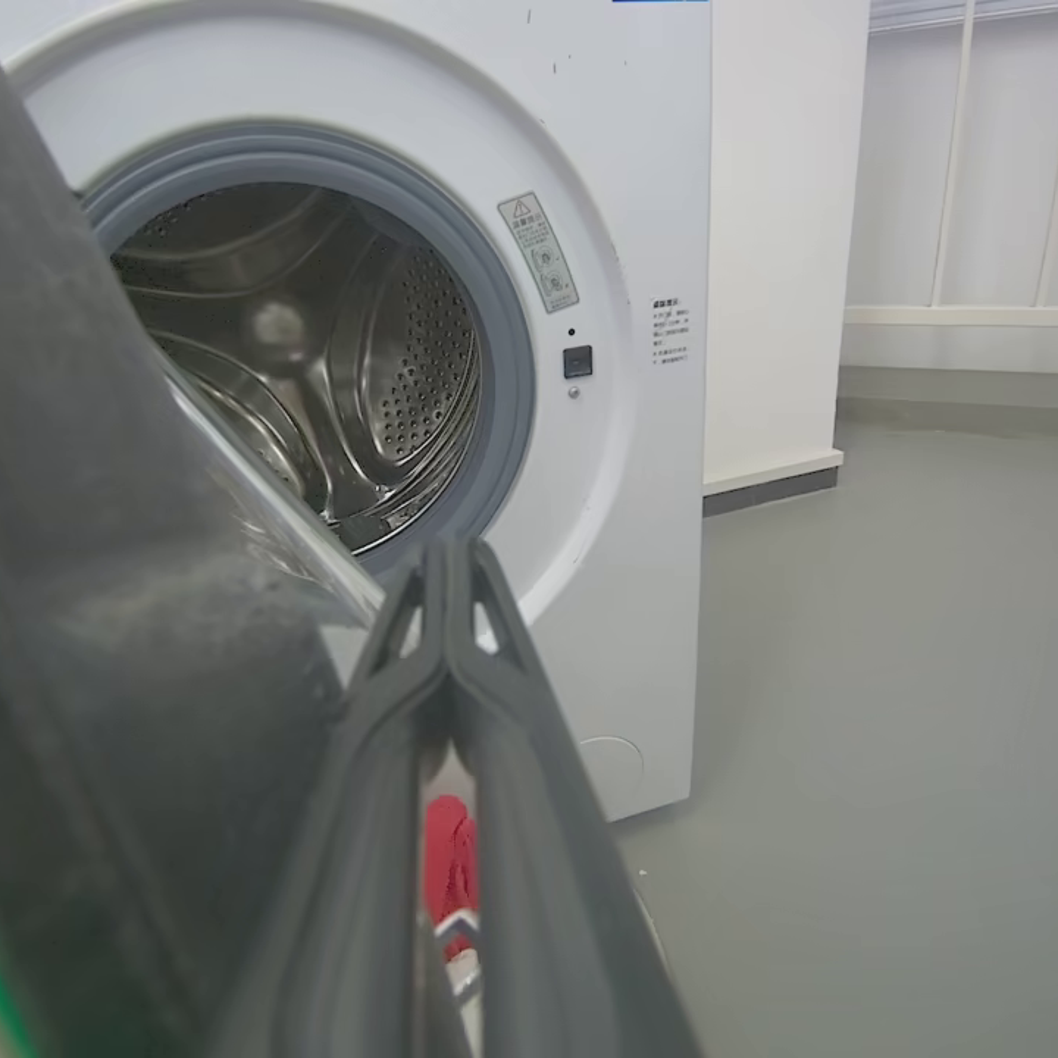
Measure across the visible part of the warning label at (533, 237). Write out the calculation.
Actual span ≈ 7.9 cm
Endpoints: (515, 198), (566, 306)
Span in pixels = √((566 − 515)² + (306 − 198)²) = 119 px
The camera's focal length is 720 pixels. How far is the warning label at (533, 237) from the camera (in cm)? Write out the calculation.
Depth = focal length × actual span / span in pixels = 720 × 7.9 / 119 = 47.8 cm
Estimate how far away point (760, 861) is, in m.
0.674
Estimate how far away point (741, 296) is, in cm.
117.7
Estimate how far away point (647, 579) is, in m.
0.589
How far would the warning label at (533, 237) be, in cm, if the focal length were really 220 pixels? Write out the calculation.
Depth = focal length × actual span / span in pixels = 220 × 7.9 / 119 = 14.6 cm
